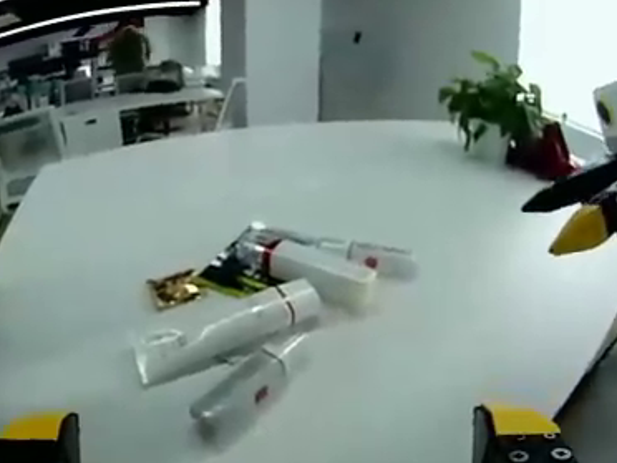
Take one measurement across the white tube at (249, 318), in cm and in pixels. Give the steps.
True size ≈ 19.2 cm
Edges: (137, 356), (318, 296)
Apparent size = √((318 − 137)² + (356 − 296)²) = 191 px
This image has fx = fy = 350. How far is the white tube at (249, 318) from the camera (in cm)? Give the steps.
Depth = focal length × true size / apparent size = 350 × 19.2 / 191 = 35.2 cm
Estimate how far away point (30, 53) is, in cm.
400.8
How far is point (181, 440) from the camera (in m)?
0.241
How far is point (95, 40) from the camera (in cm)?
389.3
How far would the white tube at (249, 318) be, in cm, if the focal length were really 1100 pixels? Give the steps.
Depth = focal length × true size / apparent size = 1100 × 19.2 / 191 = 110.6 cm
